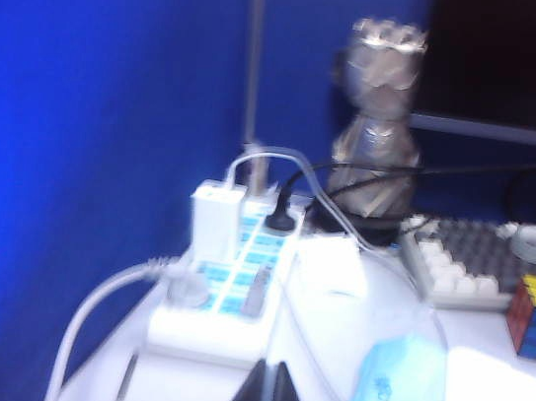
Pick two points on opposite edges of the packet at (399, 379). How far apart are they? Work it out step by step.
Physical span ≈ 6.1 cm
Edge pixels: (358, 379), (445, 379)
Span in pixels = 445 − 358 = 87 px
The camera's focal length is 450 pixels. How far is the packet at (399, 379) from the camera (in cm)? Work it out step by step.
Depth = focal length × physical span ÷ span in pixels = 450 × 6.1 ÷ 87 = 31.6 cm
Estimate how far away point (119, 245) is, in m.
0.367
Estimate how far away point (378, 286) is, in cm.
50.4
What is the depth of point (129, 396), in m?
0.322
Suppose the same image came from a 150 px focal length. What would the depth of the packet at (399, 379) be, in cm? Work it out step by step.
Depth = focal length × physical span ÷ span in pixels = 150 × 6.1 ÷ 87 = 10.5 cm
